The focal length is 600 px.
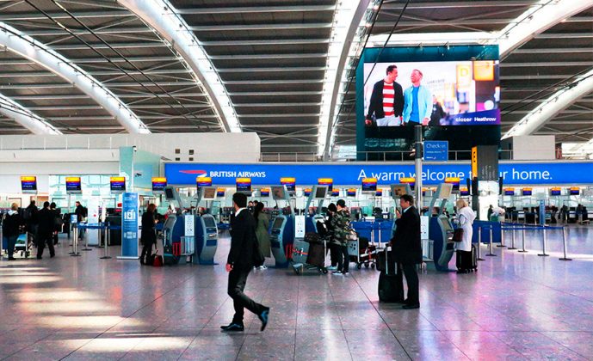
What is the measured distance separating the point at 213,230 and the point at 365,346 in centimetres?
858

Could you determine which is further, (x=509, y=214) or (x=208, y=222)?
(x=509, y=214)

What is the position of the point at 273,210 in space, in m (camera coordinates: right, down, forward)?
(-1.12, 1.43, 28.98)

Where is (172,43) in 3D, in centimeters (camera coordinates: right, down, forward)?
(-639, -707, 3109)

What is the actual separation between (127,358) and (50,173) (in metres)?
23.7

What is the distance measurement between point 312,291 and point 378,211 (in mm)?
17825

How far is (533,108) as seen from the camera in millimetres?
48969

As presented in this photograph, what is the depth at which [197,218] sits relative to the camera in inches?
541

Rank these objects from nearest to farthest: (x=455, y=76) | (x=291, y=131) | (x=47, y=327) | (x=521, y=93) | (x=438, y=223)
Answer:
1. (x=47, y=327)
2. (x=438, y=223)
3. (x=455, y=76)
4. (x=521, y=93)
5. (x=291, y=131)

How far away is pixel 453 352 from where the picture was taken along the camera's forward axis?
525cm

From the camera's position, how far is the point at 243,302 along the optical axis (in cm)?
607

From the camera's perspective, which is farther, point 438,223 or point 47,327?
point 438,223

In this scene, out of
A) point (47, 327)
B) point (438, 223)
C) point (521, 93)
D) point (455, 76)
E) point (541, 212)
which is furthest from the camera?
point (521, 93)

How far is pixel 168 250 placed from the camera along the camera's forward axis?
13609 millimetres

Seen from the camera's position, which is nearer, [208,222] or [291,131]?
[208,222]

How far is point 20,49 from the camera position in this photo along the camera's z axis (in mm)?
32625

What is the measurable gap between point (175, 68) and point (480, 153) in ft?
79.4

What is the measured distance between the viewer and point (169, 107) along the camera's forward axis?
4806 cm

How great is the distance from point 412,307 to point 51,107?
46379 mm

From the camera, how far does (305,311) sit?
24.3ft

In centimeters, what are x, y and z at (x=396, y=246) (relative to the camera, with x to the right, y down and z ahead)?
(128, 84, 773)

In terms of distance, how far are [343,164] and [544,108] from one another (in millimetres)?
24554

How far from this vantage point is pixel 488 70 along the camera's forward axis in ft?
108
